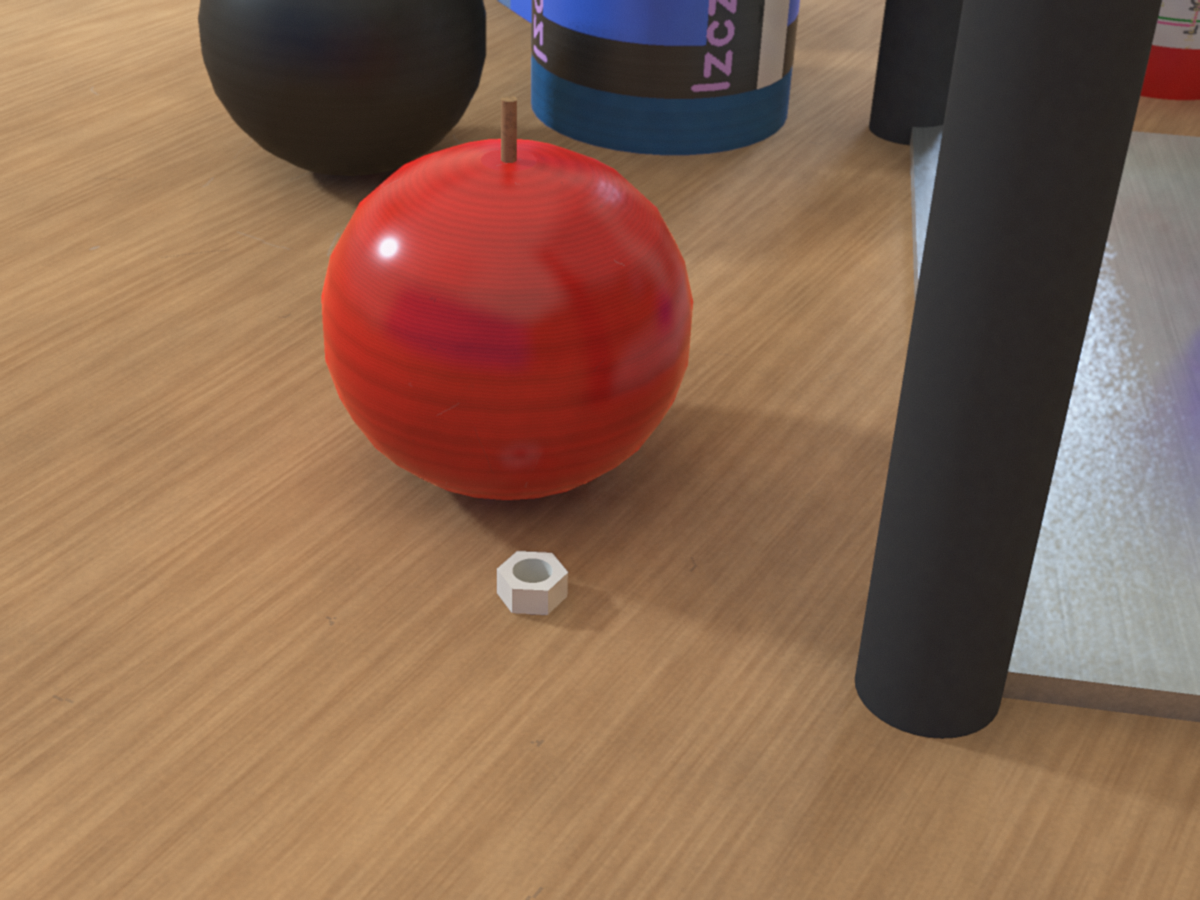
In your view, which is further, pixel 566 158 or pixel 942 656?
pixel 566 158

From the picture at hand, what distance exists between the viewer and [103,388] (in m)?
0.30

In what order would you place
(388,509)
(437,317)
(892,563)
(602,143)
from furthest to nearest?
1. (602,143)
2. (388,509)
3. (437,317)
4. (892,563)

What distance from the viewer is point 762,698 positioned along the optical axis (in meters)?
0.23

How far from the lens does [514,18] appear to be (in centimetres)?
48.9

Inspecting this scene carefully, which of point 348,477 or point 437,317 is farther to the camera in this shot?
point 348,477

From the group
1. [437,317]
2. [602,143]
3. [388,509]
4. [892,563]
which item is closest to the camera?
[892,563]

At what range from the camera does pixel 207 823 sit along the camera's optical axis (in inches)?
8.23

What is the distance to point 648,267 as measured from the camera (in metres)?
0.25

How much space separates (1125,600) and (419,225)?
0.406 feet

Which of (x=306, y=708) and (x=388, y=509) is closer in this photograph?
(x=306, y=708)

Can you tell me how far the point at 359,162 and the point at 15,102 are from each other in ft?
0.38

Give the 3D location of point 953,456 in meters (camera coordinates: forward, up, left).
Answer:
(0.203, -0.001, -0.045)

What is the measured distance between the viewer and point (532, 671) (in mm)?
236

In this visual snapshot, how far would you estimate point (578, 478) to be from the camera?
25.8 centimetres

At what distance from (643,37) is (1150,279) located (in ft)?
0.44

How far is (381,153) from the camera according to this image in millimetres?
363

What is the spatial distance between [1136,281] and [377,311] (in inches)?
7.04

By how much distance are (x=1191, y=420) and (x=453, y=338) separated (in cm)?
14.3

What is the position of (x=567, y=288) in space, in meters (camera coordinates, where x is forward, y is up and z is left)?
(0.239, 0.024, 0.005)

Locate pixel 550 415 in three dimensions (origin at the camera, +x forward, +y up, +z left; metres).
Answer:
(0.243, 0.005, 0.008)

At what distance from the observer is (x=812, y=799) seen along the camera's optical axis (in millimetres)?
216

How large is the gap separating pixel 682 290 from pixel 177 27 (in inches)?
10.81
